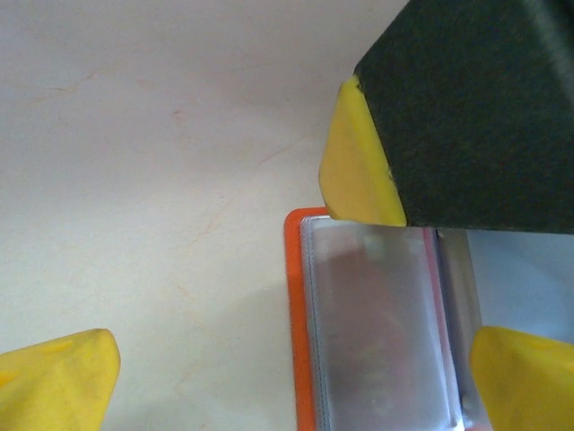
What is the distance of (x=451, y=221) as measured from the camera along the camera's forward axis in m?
0.06

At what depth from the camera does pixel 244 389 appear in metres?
0.14

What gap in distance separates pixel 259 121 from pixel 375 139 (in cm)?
10.2

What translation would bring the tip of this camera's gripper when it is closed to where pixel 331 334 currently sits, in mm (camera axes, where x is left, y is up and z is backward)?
(-17, -16, -57)

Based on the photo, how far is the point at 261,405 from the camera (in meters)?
0.14

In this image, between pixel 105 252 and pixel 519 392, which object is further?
pixel 105 252

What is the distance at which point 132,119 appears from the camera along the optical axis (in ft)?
0.51

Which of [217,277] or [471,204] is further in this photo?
[217,277]

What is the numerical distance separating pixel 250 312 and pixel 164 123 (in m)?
0.09

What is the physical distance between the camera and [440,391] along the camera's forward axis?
151 millimetres

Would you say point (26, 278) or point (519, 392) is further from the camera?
point (26, 278)

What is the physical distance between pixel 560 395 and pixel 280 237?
0.11 m

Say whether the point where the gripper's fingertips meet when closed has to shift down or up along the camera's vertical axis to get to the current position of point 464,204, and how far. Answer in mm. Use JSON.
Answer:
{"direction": "up", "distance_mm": 37}

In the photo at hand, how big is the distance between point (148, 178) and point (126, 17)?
0.264 feet

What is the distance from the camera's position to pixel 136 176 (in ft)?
0.50

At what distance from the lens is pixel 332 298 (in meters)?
0.15

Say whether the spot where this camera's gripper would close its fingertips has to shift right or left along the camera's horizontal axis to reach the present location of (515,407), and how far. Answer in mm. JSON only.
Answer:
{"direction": "right", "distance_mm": 49}

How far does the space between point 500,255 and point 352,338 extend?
0.266 feet

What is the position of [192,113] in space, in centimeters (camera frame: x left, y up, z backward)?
(4.4, 4.6, -16.1)

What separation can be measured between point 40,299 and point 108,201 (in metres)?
0.05

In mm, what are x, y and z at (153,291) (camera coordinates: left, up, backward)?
(55, -31, -144)

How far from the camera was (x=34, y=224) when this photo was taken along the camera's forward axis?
0.467ft

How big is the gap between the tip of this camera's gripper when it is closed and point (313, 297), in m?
0.06

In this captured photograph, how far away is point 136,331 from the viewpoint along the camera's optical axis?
140mm

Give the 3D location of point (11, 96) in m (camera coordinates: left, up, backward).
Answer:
(0.119, 0.051, -0.151)
